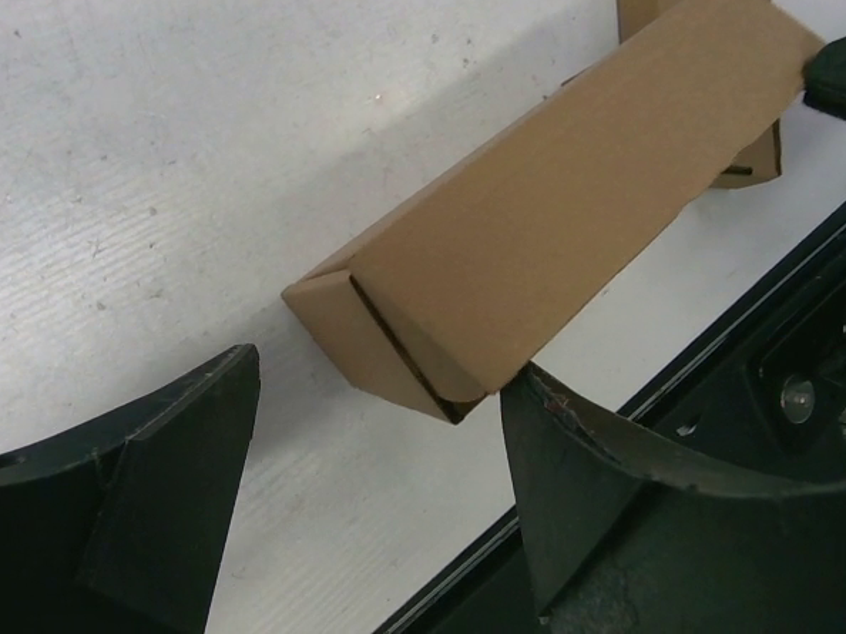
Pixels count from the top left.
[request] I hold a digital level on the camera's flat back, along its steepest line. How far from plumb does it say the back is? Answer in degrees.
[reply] ~65°
